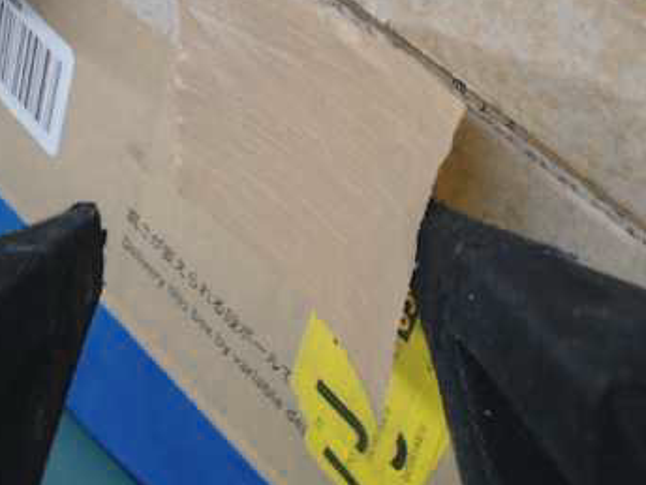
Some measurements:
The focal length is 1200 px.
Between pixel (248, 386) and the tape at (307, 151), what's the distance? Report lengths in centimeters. around 6.6 centimeters
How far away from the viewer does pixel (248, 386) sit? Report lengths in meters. around 0.252 meters
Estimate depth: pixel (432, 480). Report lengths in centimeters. around 21.7 centimeters
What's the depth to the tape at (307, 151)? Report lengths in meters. around 0.206 meters
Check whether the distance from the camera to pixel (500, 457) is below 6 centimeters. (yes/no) no
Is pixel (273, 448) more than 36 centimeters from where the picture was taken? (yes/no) no
